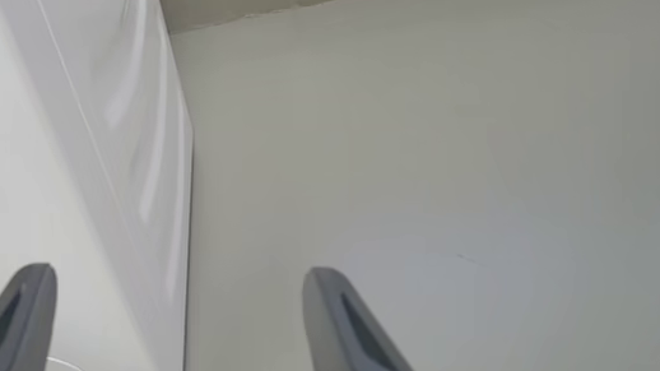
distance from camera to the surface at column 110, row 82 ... 409 millimeters.
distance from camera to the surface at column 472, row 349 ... 532 millimeters.
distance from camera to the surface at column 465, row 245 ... 613 millimeters.
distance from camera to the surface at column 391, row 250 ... 614 millimeters.
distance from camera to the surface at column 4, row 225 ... 328 millimeters.
